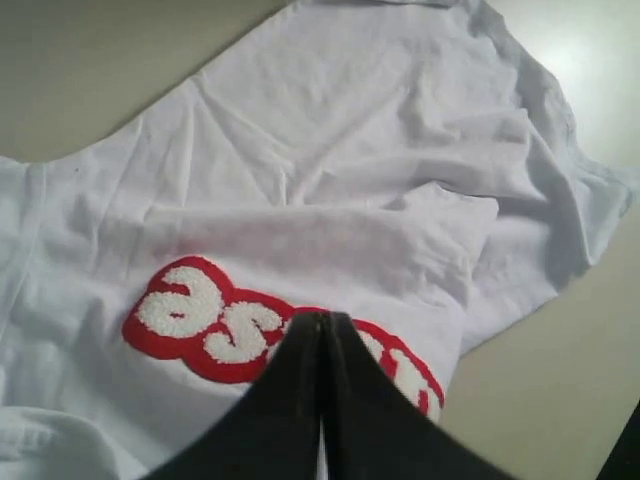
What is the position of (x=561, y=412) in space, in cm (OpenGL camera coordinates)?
(19.9, -15.9, -40.7)

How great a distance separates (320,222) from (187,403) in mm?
139

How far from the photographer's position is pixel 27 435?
0.808 ft

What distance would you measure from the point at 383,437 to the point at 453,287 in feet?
0.951

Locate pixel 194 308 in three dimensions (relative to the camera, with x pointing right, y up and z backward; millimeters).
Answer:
(-69, -51, -277)

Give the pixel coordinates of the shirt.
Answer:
(330, 160)

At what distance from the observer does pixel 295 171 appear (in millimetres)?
345

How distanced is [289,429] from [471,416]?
1.109 ft

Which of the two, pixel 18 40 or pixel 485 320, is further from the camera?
pixel 485 320

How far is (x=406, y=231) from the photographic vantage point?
0.346 m

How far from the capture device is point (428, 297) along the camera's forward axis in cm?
33.9

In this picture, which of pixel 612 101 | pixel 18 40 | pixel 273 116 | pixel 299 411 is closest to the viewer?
pixel 299 411

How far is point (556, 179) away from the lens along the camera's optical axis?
17.26 inches

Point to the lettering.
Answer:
(201, 319)

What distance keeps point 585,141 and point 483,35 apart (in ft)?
0.497

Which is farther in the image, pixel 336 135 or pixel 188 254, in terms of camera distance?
pixel 336 135

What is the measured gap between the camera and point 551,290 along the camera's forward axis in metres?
0.431

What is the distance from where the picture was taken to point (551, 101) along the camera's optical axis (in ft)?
1.571

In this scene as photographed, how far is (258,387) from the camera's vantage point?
8.2 centimetres
